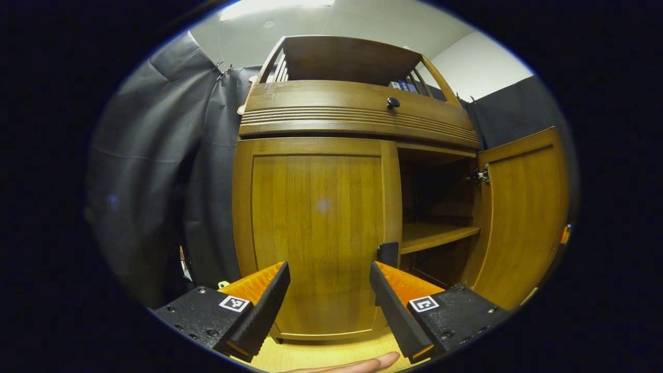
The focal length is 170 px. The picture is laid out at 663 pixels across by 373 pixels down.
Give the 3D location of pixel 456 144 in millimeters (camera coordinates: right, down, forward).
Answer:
(274, -111, 275)

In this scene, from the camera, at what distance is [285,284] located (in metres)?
0.127

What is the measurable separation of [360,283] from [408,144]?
0.286 meters

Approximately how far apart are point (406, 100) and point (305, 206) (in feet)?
1.023

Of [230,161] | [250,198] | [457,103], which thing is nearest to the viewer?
[250,198]

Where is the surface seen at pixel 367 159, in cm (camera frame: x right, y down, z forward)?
(5.6, -5.3, 24.7)

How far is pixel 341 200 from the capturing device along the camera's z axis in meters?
0.236

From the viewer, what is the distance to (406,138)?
0.265 meters

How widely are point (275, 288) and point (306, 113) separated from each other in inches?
10.75

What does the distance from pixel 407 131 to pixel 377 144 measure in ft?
0.243

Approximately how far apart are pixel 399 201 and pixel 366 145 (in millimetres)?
113

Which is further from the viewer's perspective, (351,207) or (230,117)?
(230,117)

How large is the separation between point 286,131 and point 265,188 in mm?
105

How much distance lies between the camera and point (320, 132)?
24.5 centimetres

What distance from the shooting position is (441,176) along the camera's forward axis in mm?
462

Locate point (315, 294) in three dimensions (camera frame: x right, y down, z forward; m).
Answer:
(-0.026, 0.196, 0.221)

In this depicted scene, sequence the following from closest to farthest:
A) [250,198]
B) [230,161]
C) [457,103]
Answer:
[250,198] < [457,103] < [230,161]

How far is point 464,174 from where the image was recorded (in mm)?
348

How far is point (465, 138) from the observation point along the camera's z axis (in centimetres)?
27.8

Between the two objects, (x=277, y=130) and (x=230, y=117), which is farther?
(x=230, y=117)

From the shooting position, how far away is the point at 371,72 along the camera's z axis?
0.547 metres

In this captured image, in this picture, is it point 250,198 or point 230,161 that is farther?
point 230,161

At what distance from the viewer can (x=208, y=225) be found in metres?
0.511
